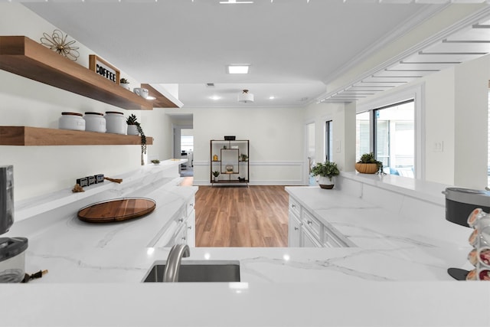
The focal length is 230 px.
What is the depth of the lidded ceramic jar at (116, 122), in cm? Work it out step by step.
Edge pixels: (115, 111), (115, 133)
True size: about 18.6 cm
Apparent size = 133 - 111 = 22 px
Distance from the camera = focal length * true size / apparent size = 230 * 18.6 / 22 = 194.5 cm
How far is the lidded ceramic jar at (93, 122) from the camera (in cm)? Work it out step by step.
Edge pixels: (85, 122), (106, 122)
True size: about 14.8 cm
Apparent size = 106 - 85 = 21 px
Distance from the camera = focal length * true size / apparent size = 230 * 14.8 / 21 = 162.1 cm
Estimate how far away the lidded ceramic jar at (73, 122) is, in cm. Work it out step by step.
Edge pixels: (58, 120), (85, 122)
True size: about 16.2 cm
Apparent size = sqrt((85 - 58)^2 + (122 - 120)^2) = 27 px
Distance from the camera = focal length * true size / apparent size = 230 * 16.2 / 27 = 138.0 cm
